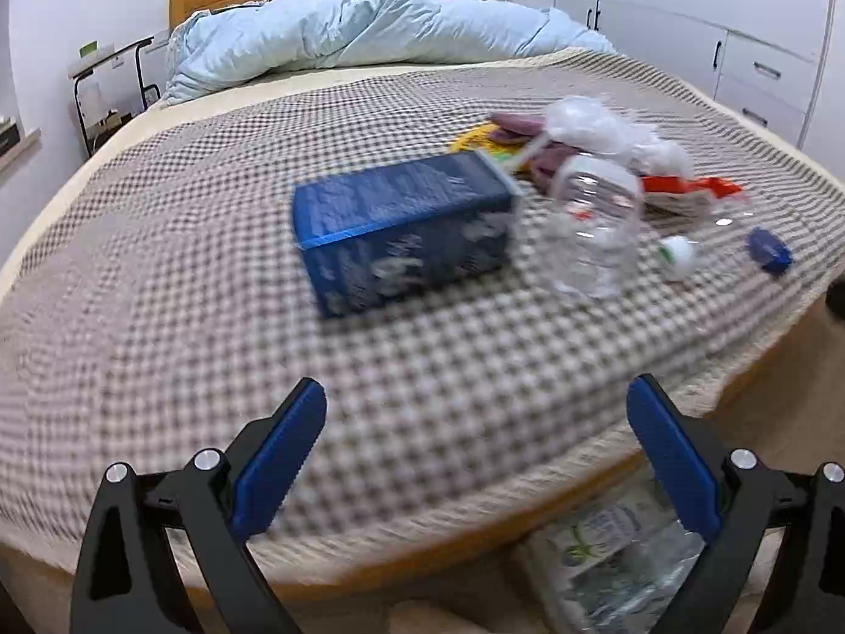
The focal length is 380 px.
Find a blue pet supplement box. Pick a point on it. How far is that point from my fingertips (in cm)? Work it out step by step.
Where the fingertips would meet: at (475, 373), depth ~ 13.1 cm
Blue pet supplement box: at (381, 234), depth ~ 19.2 cm
Ahead = object depth - fingertip depth = 19.2 - 13.1 = 6.1 cm
Right of the fingertips ~ -4.9 cm
Down from the fingertips ~ -5.6 cm
Straight-line distance = sqrt(ahead**2 + right**2 + down**2) = sqrt(6.1**2 + (-4.9)**2 + (-5.6)**2) = 9.6 cm
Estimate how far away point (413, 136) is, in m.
0.462
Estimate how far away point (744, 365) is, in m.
0.259
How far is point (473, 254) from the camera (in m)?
0.231
